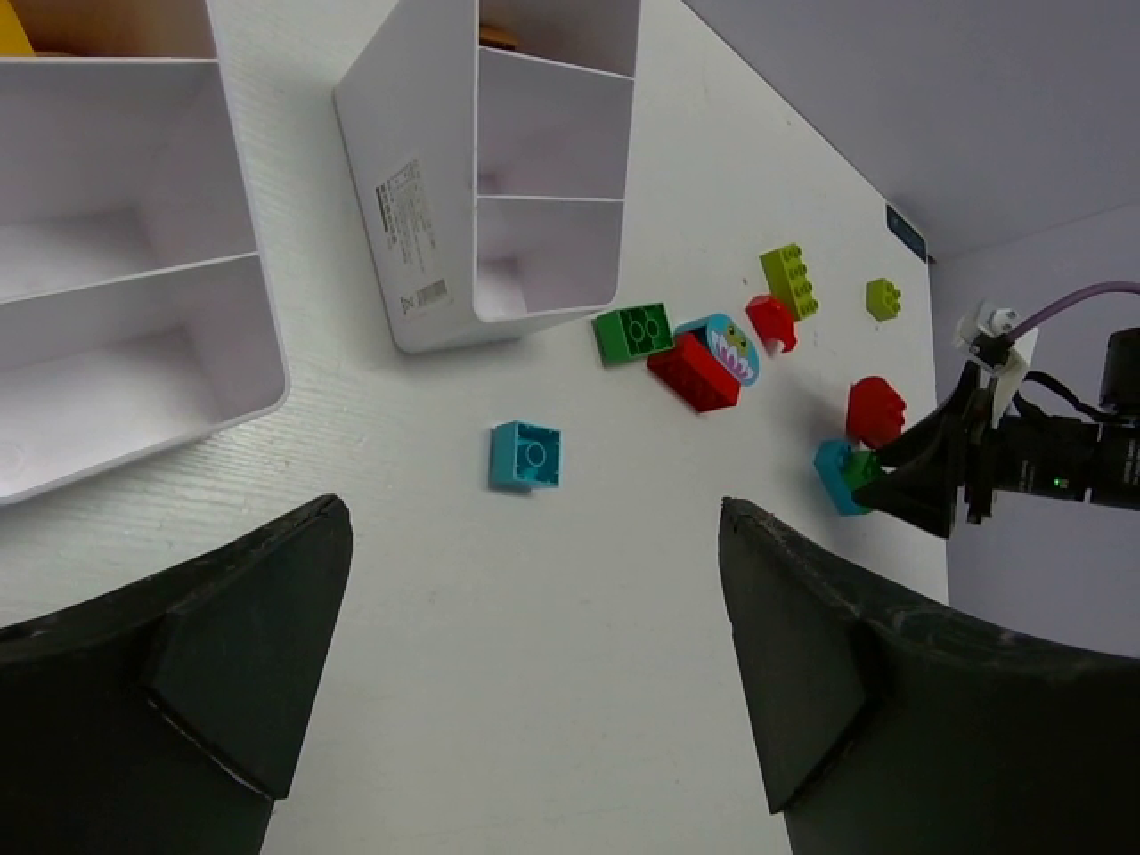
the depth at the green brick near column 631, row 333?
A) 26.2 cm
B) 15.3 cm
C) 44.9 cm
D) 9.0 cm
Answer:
C)
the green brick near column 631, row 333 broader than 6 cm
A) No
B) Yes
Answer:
A)
